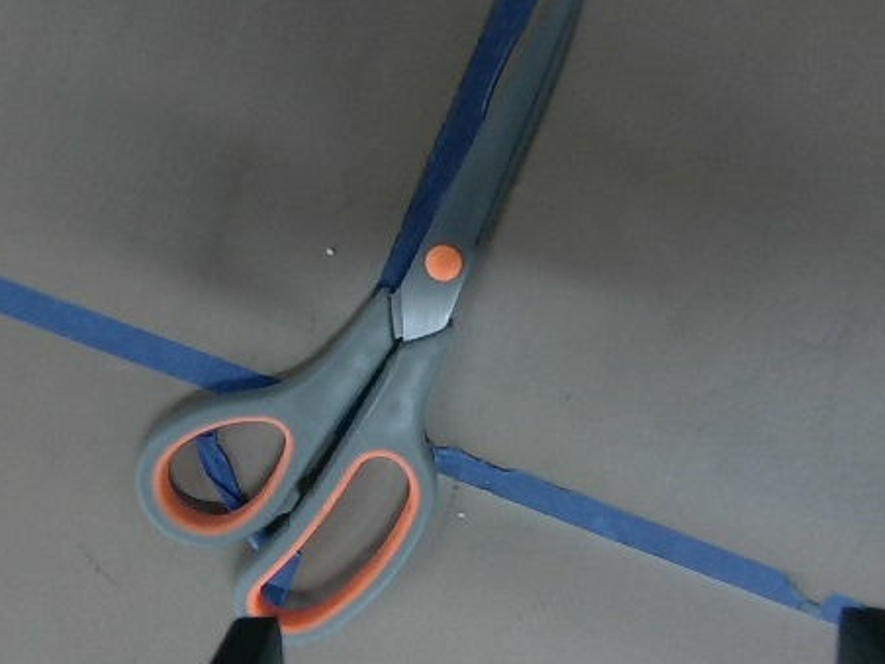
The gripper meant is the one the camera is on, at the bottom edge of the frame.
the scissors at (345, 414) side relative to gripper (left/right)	Left
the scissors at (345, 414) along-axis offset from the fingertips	8.1 centimeters
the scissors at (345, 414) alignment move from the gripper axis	Left 4.9 centimeters and up 2.2 centimeters
